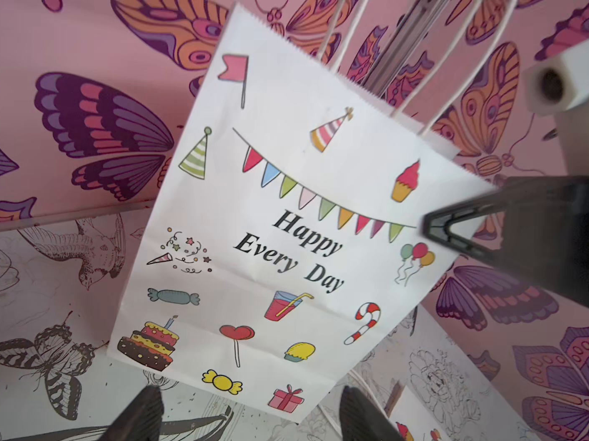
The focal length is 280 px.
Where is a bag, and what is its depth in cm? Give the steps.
Position in the image: (285, 263)
Opposite edges: (239, 402), (362, 96)
Apparent size = √((362 - 239)² + (402 - 96)²) = 330 px
Physical size ≈ 26.4 cm
Distance from the camera = focal length × physical size / apparent size = 280 × 26.4 / 330 = 22.4 cm
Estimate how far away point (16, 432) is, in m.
0.22
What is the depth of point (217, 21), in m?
0.32
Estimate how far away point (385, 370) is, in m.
0.42
